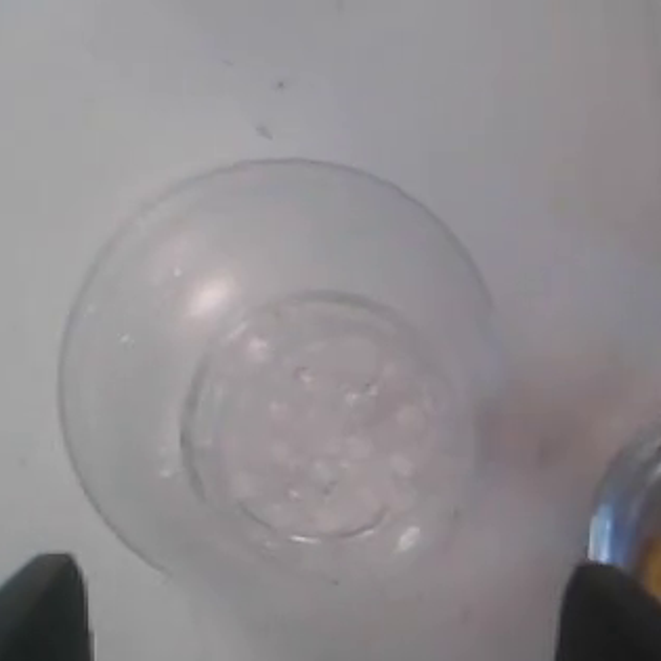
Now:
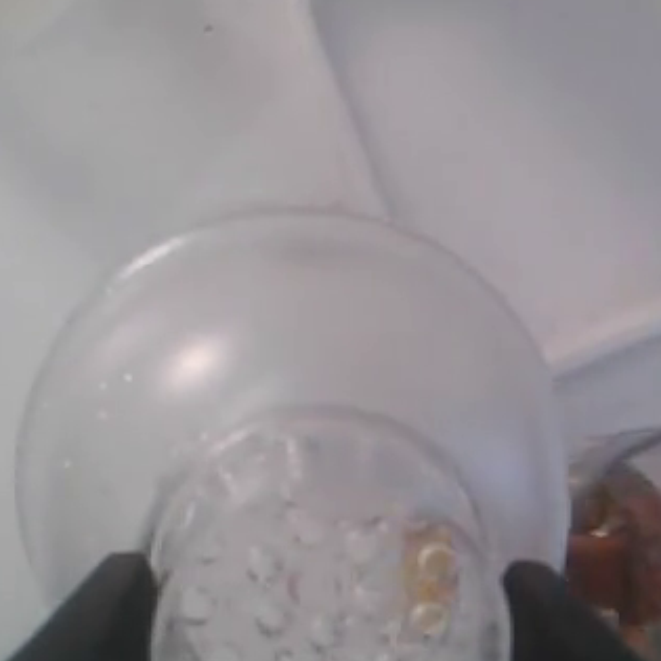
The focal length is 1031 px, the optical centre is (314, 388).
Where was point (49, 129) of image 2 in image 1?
out of view
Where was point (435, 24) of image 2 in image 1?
out of view
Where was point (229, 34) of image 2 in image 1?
out of view
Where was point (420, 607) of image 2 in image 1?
moved
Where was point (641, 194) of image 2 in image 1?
out of view
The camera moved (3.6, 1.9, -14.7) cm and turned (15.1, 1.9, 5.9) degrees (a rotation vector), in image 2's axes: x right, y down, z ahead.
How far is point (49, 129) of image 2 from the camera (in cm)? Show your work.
Match in image 1: out of view, so can't triangulate
Depth ≈ 36.2 cm
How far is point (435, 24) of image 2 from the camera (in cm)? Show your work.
Match in image 1: out of view, so can't triangulate
Depth ≈ 39.1 cm
